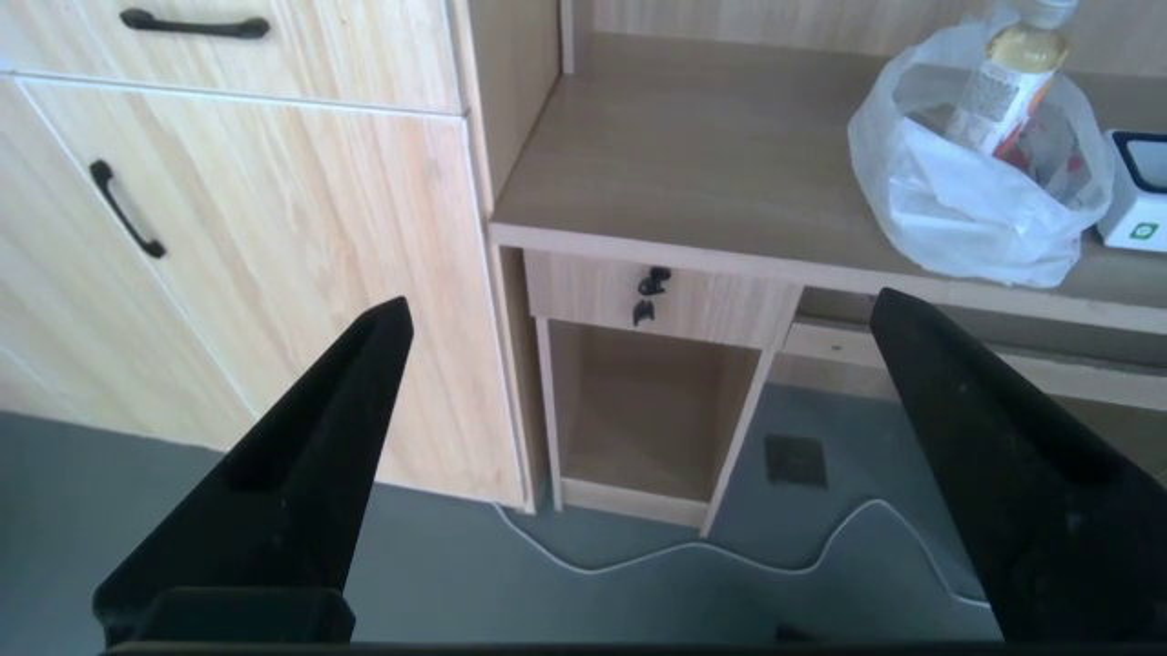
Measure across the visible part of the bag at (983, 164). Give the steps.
True size ≈ 25.1 cm
Edge pixels: (887, 64), (1075, 260)
Size in pixels = √((1075 − 887)² + (260 − 64)²) = 272 px
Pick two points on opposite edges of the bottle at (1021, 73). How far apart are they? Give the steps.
True size ≈ 6.4 cm
Edge pixels: (987, 57), (1048, 87)
Size in pixels = √((1048 − 987)² + (87 − 57)²) = 68 px
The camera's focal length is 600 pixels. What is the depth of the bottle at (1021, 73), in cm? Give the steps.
Distance from the camera = focal length × true size / size in pixels = 600 × 6.4 / 68 = 56.5 cm
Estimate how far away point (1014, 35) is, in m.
0.54
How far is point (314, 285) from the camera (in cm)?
68.3
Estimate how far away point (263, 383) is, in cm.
86.1
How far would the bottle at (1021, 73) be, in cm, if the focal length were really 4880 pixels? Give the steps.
Distance from the camera = focal length × true size / size in pixels = 4880 × 6.4 / 68 = 459.3 cm
